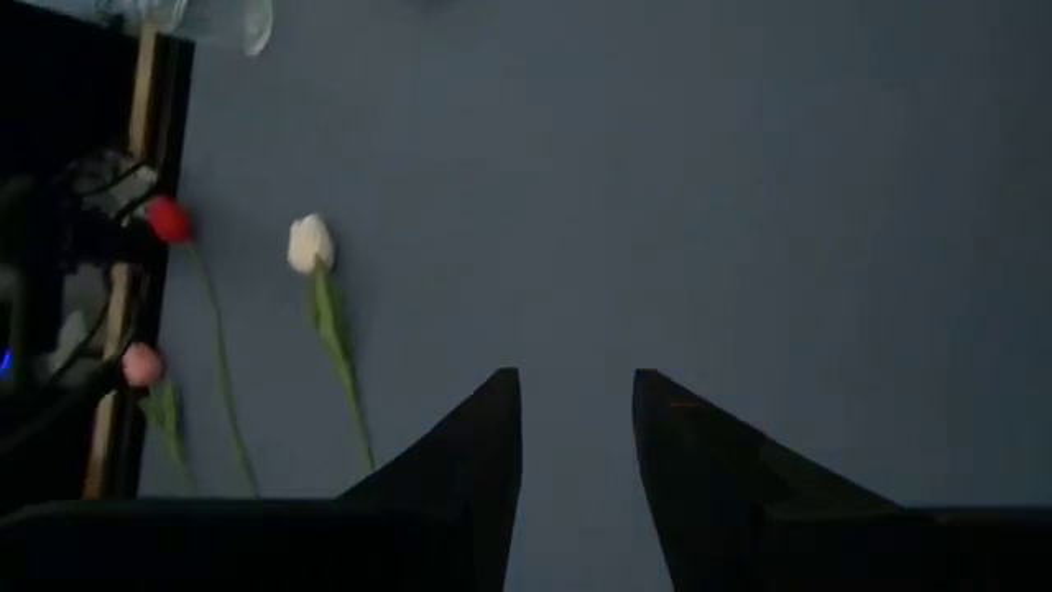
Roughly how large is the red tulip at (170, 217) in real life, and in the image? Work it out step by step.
True size ≈ 4.6 cm
Opposite edges: (170, 198), (170, 242)
Apparent size = 242 - 198 = 44 px
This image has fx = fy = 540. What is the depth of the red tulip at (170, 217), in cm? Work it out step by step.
Depth = focal length * true size / apparent size = 540 * 4.6 / 44 = 56.5 cm
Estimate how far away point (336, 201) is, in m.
0.420
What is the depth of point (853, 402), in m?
0.208
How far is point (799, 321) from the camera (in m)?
0.220
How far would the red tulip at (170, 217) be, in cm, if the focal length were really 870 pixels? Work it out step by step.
Depth = focal length * true size / apparent size = 870 * 4.6 / 44 = 91.0 cm
